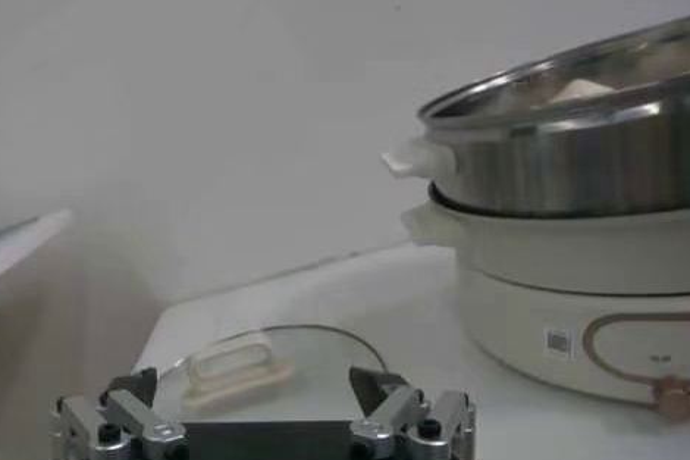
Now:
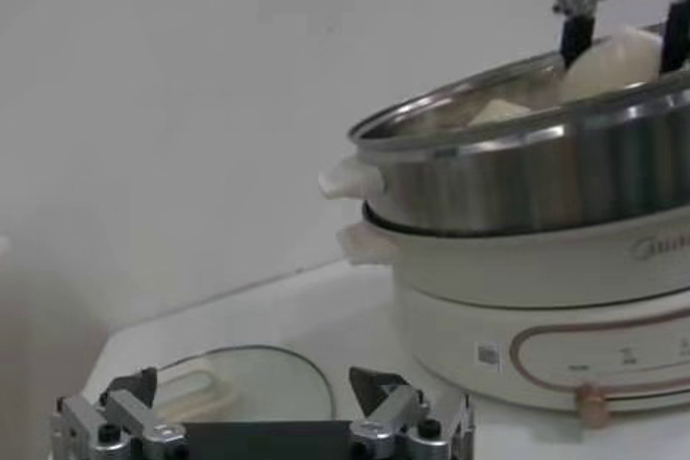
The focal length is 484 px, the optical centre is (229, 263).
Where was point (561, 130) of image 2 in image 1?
[655, 108]
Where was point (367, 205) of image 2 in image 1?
[434, 186]
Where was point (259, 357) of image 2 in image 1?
[313, 336]
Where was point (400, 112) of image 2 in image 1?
[474, 91]
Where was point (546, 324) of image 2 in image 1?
[625, 312]
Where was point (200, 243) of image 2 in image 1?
[256, 222]
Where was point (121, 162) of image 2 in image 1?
[182, 140]
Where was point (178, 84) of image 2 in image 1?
[241, 62]
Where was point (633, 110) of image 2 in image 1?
out of view
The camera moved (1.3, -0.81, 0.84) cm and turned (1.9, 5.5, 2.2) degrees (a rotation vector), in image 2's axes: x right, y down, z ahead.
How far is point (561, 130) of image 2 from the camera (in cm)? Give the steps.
Match in image 1: (655, 108)
Lens distortion: small
With the camera's turn undone = (655, 108) rotated by (-1.9, -5.5, -2.2) degrees = (570, 122)
Shift in x = 570 - 561 = 9 px, too small to triangulate
Depth ≈ 26.4 cm
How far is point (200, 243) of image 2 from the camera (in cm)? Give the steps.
Match in image 1: (256, 222)
Lens distortion: small
With the camera's turn undone = (256, 222) rotated by (-1.9, -5.5, -2.2) degrees = (208, 238)
Shift in x = 208 - 200 = 8 px, too small to triangulate
Depth ≈ 75.0 cm
